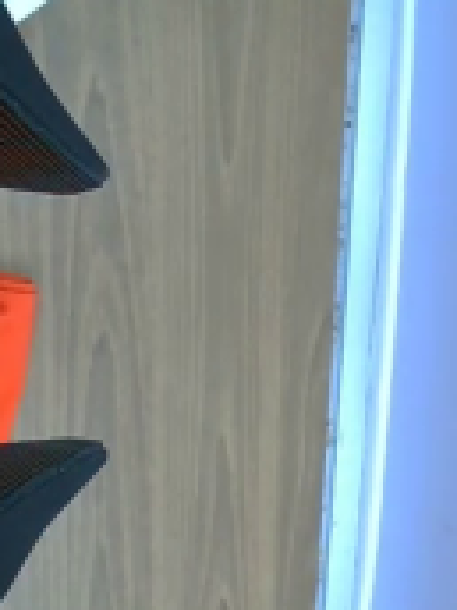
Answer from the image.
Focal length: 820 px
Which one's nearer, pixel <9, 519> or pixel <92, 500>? pixel <9, 519>
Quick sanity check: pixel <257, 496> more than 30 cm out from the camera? yes
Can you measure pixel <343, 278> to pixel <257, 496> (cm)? about 13.9 cm
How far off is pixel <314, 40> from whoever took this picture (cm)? about 44.5 cm
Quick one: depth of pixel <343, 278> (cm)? about 49.8 cm
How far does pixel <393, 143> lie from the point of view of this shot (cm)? about 48.9 cm
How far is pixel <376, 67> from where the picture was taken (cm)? about 47.6 cm
